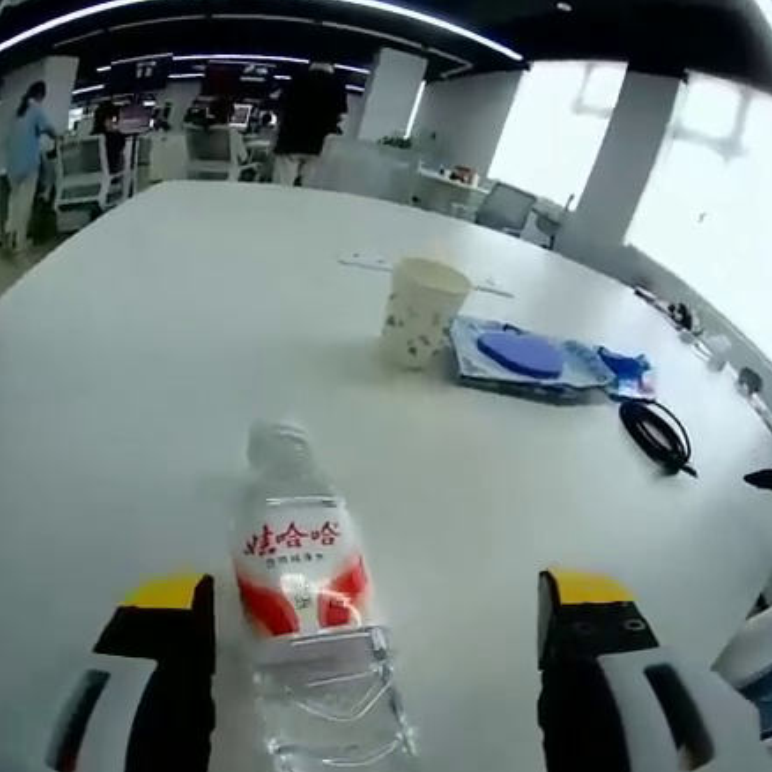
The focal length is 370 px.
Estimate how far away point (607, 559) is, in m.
0.21
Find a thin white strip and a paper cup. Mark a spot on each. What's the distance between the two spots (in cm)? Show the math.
Thin white strip: at (374, 263), depth ≈ 50.3 cm
Paper cup: at (422, 312), depth ≈ 28.0 cm
Difference in the image plane ≈ 14.2 cm
Depth difference = 50.3 - 28.0 = 22.3 cm
Total distance = √(difference in the image plane² + depth difference²) = √(14.2² + 22.3²) = 26.4 cm
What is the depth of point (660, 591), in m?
0.20
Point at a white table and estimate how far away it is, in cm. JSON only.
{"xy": [118, 383], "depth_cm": 22.1}
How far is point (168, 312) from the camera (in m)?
0.30
